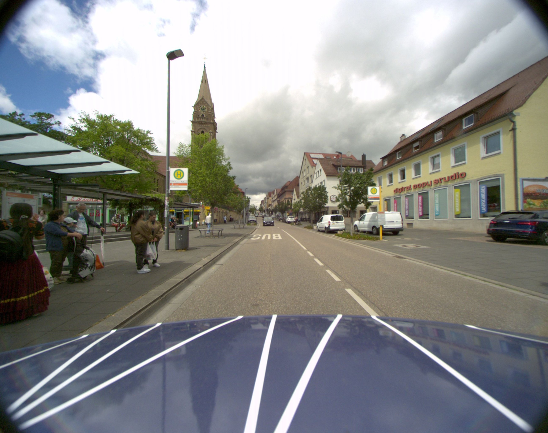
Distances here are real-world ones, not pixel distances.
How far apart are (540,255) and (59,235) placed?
48.3ft

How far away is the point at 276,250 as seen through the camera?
9.49 metres

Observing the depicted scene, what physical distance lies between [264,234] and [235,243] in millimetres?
6740

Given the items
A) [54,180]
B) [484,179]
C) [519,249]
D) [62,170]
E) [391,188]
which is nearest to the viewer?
[62,170]

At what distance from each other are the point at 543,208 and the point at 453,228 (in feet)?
15.2

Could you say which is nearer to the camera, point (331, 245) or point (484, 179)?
point (331, 245)

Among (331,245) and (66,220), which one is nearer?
(66,220)

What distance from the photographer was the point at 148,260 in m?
4.80

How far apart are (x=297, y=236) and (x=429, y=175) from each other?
14.0 m

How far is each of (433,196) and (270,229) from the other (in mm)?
17320

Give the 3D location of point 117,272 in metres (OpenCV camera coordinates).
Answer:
(-4.30, 1.47, 5.26)

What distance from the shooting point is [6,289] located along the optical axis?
245cm

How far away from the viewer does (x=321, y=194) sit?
77.3 ft

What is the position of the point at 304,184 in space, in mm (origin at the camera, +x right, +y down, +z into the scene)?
(7823, -9223, 51299)

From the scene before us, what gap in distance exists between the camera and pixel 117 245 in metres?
9.51

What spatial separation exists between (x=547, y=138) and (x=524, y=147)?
1.66 metres

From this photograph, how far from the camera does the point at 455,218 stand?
618 inches

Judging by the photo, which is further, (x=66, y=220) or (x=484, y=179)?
(x=484, y=179)

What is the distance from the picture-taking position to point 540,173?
1191 cm

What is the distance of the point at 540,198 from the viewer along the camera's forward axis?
1179 cm

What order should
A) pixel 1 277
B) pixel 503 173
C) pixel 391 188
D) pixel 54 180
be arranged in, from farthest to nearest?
pixel 391 188 → pixel 503 173 → pixel 54 180 → pixel 1 277

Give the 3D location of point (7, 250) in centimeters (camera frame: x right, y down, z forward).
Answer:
(-331, 40, 238)

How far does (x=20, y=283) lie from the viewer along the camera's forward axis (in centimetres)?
256
